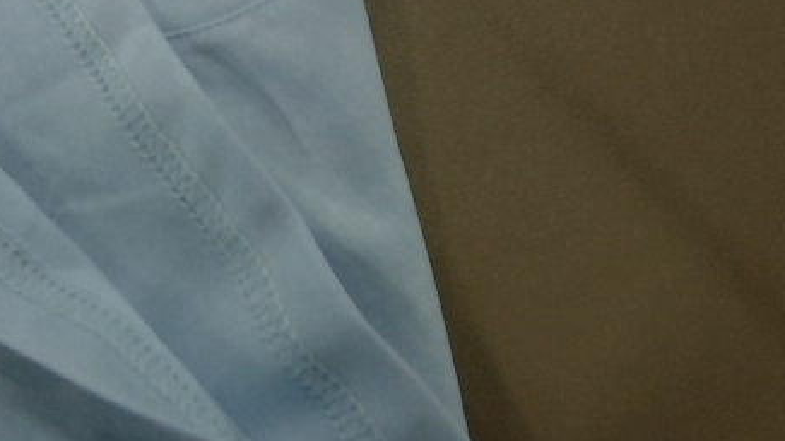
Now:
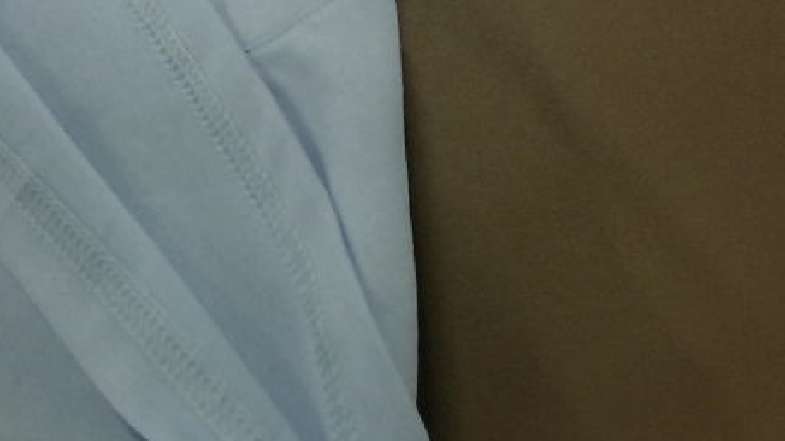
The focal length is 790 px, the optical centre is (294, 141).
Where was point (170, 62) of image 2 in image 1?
[76, 51]
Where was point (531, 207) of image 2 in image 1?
[496, 222]
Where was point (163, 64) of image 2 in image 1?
[68, 53]
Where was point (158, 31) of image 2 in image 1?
[63, 15]
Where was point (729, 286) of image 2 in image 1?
[726, 314]
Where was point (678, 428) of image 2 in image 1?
out of view
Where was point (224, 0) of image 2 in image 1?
out of view
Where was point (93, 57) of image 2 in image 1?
out of view
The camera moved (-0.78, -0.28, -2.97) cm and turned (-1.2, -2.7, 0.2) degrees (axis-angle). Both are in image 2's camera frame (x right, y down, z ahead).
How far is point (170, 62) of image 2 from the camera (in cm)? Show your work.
Same point in image 1: (76, 51)
Lens distortion: small
Corrected for the turn = (76, 51) rotated by (1.2, 2.7, -0.2) degrees = (115, 36)
Parallax in x = 115 - 170 = -55 px
Pixels from centre = 115 - 294 = -179 px
Depth = (focal length * move right - pixels from centre * move ahead) / parallax = (790 * (-0.78) - (-179) * (-2.97)) / (-55) = (-616.2 - 531.63) / (-55) = -1147.83 / (-55) = 20.9 cm
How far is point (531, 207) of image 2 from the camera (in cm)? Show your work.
Same point in image 1: (496, 222)
Lens distortion: small
Corrected for the turn = (496, 222) rotated by (1.2, 2.7, -0.2) degrees = (536, 205)
Parallax in x = 536 - 531 = 5 px, too small to triangulate
Estimated depth ~ 18.9 cm
